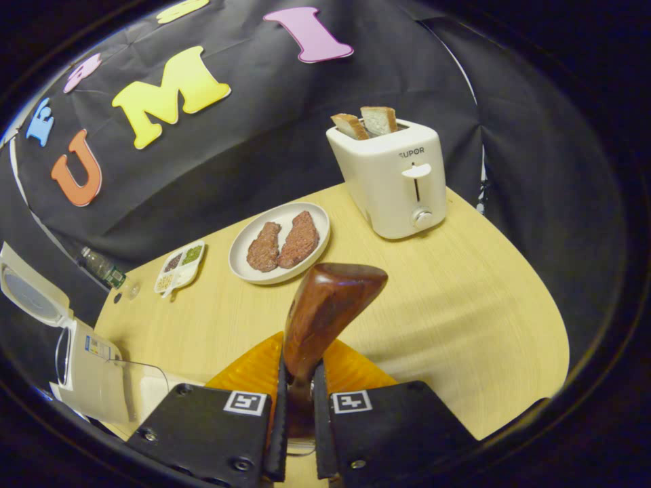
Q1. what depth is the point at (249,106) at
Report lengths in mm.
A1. 448 mm.

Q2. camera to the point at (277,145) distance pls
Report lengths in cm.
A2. 53.8 cm.

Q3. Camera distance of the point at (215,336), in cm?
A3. 28.0 cm.

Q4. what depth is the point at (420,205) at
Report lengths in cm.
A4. 26.1 cm.

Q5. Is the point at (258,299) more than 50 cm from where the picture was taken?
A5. No.

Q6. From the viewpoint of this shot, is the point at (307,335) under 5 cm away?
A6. No.

